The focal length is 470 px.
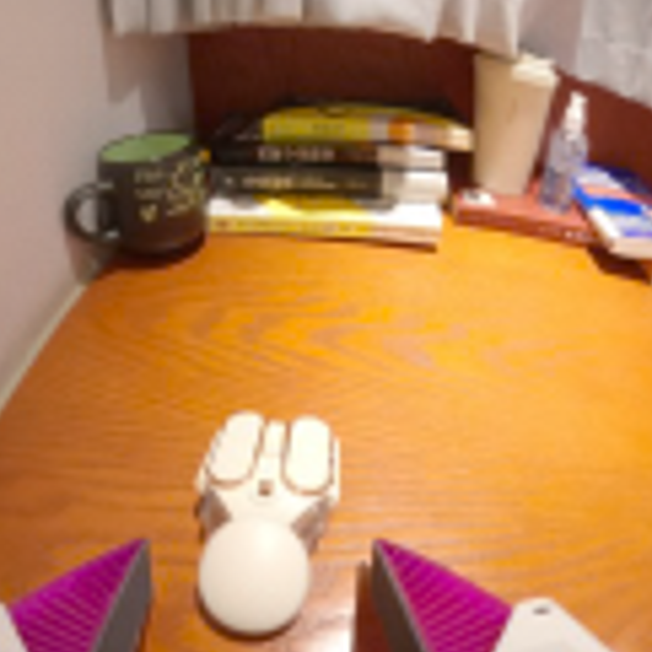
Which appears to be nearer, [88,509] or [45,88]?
[88,509]

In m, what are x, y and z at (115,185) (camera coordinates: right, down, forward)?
(-0.157, -0.111, 0.326)

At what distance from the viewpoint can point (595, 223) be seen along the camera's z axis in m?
0.430

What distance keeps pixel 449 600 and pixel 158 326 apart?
27.2cm

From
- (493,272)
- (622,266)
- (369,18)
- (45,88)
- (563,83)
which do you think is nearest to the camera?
(45,88)

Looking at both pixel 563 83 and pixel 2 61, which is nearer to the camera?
pixel 2 61

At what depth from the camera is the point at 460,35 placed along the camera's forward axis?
32.9cm

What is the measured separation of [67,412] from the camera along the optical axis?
257mm

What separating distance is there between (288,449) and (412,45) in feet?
1.641

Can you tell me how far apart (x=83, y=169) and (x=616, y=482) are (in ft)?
1.464

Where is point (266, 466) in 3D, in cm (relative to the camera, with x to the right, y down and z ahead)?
(-2.6, 6.4, 20.7)

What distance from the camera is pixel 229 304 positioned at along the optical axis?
1.129 feet

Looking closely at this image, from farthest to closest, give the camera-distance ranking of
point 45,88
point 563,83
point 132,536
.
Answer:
point 563,83 > point 45,88 > point 132,536

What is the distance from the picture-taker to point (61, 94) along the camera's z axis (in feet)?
0.924

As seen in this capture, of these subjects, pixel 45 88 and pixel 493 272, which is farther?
pixel 493 272

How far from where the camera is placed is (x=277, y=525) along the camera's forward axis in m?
0.179

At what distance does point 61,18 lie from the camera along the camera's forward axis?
0.254 meters

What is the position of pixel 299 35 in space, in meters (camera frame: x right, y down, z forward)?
(-0.018, -0.352, 0.489)

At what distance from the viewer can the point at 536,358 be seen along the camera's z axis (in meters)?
0.315

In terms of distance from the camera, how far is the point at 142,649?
15.6 cm

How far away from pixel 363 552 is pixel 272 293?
0.685 feet

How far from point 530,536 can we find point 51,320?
352 millimetres

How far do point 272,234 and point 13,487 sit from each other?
30.4 centimetres
